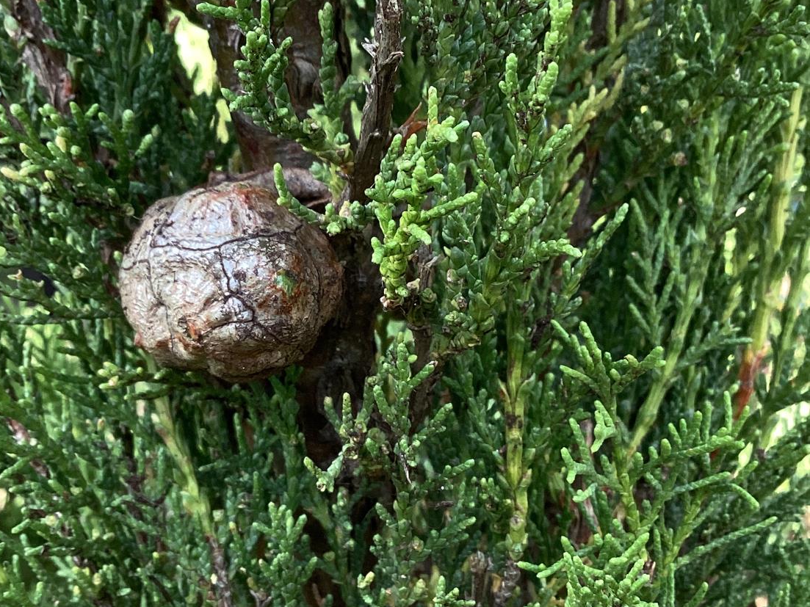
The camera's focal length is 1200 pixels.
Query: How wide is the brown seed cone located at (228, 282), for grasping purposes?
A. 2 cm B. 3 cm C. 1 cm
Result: B
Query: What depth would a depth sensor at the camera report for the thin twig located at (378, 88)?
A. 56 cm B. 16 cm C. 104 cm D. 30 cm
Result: B
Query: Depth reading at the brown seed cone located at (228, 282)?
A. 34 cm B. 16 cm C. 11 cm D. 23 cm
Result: B
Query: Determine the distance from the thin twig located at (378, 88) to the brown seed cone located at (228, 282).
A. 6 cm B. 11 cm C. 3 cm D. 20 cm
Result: C
